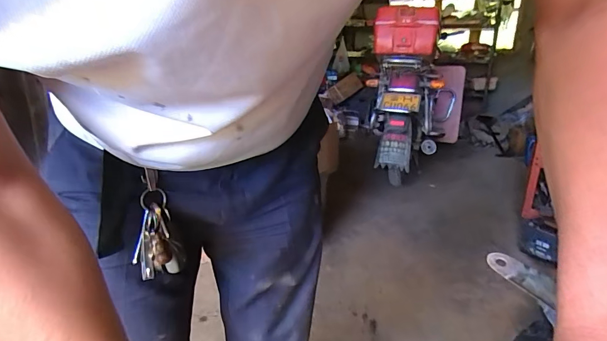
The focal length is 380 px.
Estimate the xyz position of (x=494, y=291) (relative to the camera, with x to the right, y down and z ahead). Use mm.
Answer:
(770, 487, 1543)

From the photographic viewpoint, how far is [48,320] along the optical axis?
10.31 inches

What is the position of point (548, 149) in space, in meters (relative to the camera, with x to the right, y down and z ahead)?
(0.190, -0.017, 0.296)

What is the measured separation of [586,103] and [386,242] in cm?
186.0

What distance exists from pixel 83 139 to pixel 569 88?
48.9cm

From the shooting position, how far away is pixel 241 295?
633 mm

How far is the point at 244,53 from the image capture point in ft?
0.71

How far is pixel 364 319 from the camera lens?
1.42 m

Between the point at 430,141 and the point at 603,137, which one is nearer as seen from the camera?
the point at 603,137

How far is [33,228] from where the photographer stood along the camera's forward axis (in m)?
0.28

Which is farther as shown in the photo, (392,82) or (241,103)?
(392,82)

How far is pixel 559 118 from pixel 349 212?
7.049 feet

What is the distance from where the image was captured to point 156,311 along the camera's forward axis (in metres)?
0.51

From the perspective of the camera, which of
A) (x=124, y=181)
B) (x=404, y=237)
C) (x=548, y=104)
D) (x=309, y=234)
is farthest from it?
(x=404, y=237)

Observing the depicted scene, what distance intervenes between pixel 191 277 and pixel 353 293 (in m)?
1.12

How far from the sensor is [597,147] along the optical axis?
263 millimetres

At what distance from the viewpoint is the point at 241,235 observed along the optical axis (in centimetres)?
57.8

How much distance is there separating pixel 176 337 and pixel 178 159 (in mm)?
309

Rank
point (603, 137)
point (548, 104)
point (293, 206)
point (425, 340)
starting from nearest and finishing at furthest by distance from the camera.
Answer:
point (603, 137) → point (548, 104) → point (293, 206) → point (425, 340)

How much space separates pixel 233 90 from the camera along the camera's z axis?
24.8 cm

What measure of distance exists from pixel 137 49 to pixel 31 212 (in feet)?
0.61

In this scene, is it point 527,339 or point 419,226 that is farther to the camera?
point 419,226

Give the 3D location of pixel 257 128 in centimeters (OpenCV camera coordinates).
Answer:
(-4.5, -4.0, 36.2)
